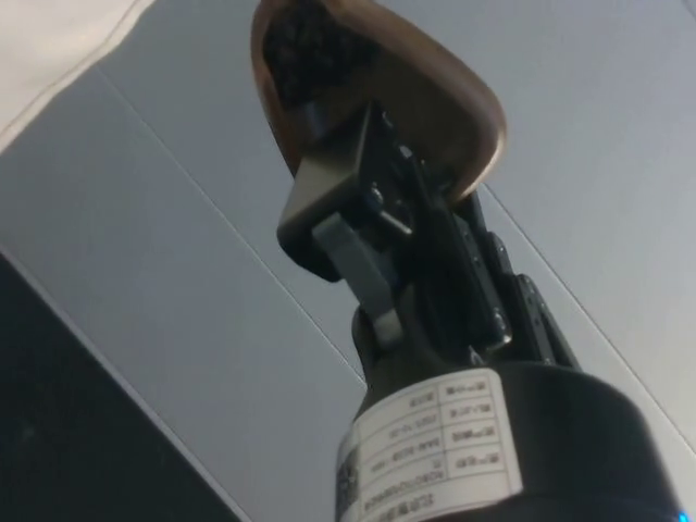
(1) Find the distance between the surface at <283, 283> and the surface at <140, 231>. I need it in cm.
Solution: 29 cm
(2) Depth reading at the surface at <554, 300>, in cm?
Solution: 126 cm
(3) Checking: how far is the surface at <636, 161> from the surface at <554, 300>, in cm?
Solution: 29 cm
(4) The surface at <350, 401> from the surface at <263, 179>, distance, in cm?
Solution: 47 cm
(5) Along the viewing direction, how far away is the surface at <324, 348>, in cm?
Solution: 128 cm
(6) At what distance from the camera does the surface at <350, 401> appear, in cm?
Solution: 131 cm
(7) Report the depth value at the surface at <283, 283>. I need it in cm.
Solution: 124 cm
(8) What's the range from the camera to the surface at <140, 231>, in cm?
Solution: 126 cm
